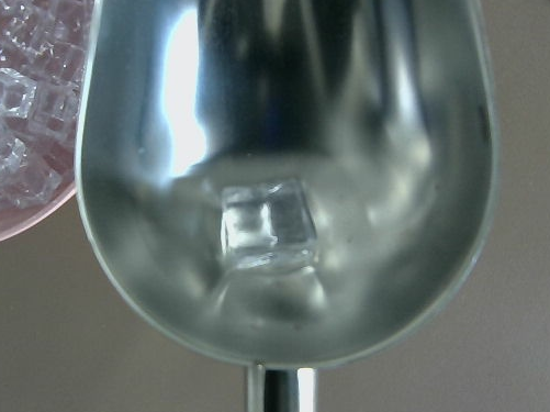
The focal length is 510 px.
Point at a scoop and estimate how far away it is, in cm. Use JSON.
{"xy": [285, 163], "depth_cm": 15.3}
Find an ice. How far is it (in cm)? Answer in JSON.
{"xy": [268, 232], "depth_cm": 14.3}
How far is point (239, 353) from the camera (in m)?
0.119
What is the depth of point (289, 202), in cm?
14.8
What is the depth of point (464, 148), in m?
0.146
